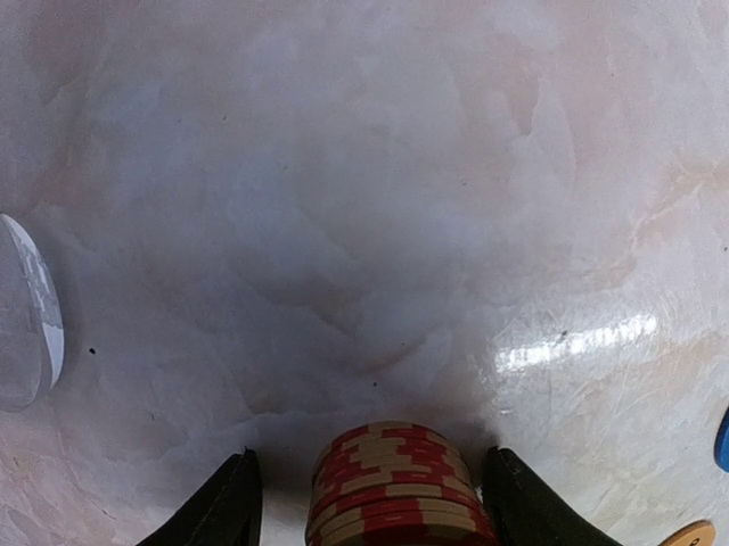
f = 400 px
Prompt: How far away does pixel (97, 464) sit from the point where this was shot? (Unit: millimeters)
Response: It's roughly 97mm from the lens.

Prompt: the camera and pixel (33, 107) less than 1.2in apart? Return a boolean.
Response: false

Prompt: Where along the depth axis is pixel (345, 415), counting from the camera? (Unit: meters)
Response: Roughly 0.091m from the viewpoint.

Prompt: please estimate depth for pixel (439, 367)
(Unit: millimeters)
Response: That's 89mm.

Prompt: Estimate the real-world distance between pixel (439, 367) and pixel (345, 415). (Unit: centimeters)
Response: Approximately 2.5cm.

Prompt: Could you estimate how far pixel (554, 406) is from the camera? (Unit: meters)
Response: Around 0.092m.

